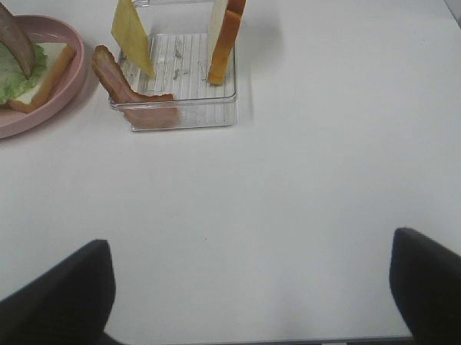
Input: Is the bacon at [14, 37] left or right of the robot hand?
Output: Left.
Input: In the tool frame, what's the up-or-down component of the offset to the bacon at [14, 37] from the tool axis, in cm?
Output: 4.7 cm up.
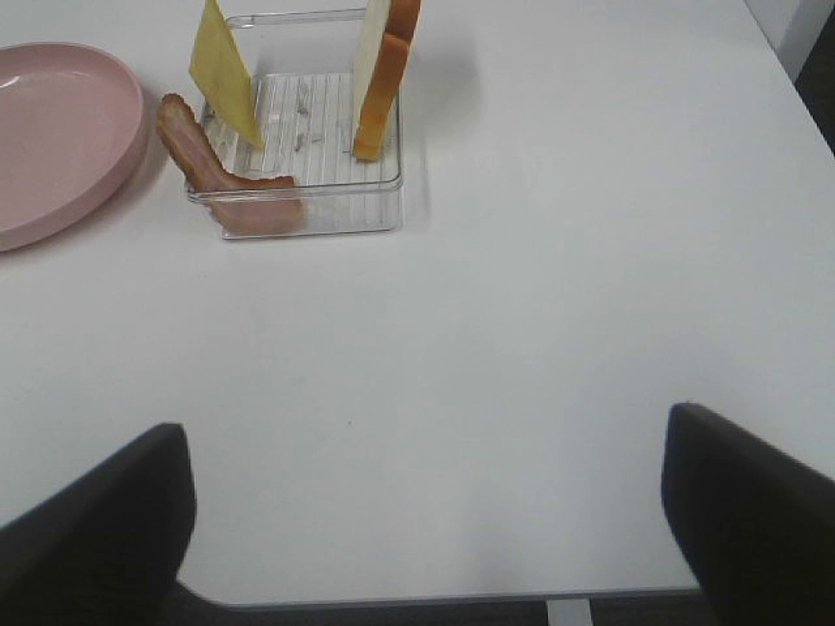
Input: Is the bacon strip left or right of the robot hand?
Output: Left.
Input: In the tool frame, what's the up-or-down component of the offset to the bacon strip from the tool axis, in cm?
Output: 2.0 cm up.
